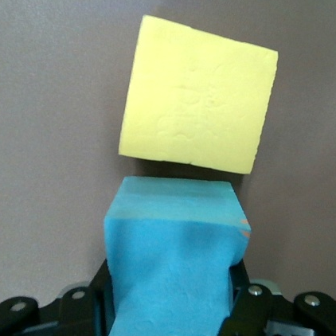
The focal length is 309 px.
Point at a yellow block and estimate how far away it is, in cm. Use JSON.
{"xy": [198, 95], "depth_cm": 13.3}
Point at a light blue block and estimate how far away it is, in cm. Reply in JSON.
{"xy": [173, 264], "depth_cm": 12.8}
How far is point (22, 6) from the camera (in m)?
0.163
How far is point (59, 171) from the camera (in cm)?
18.8
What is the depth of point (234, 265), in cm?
13.6
